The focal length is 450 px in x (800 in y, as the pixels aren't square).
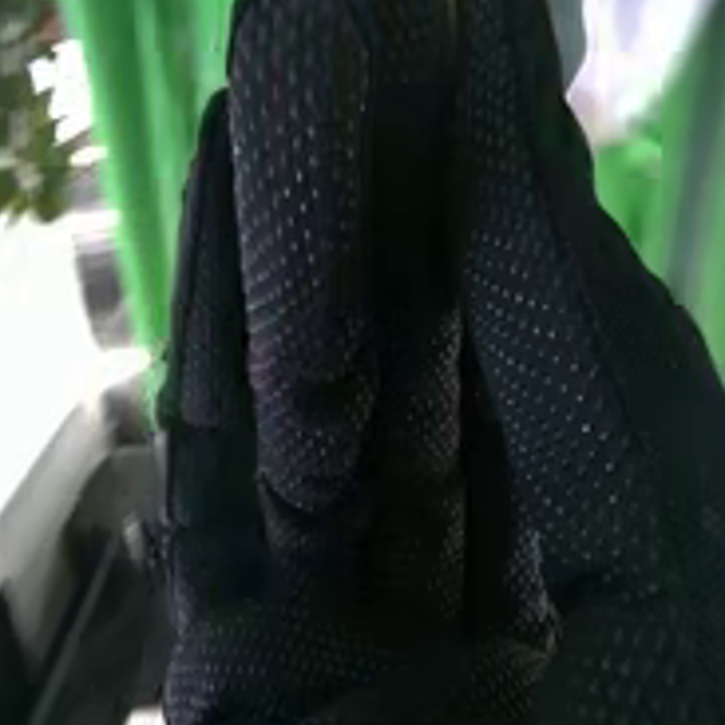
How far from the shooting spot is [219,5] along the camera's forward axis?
45.96 inches

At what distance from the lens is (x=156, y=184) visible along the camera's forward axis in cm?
134.2

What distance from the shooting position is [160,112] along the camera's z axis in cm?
126.7

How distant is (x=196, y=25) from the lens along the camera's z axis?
1.19 meters

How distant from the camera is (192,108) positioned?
4.155 ft

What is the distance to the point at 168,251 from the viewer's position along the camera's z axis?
1.42m

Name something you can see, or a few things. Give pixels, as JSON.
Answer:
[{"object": "small flower", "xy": [568, 13]}]

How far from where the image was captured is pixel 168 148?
1.30 metres
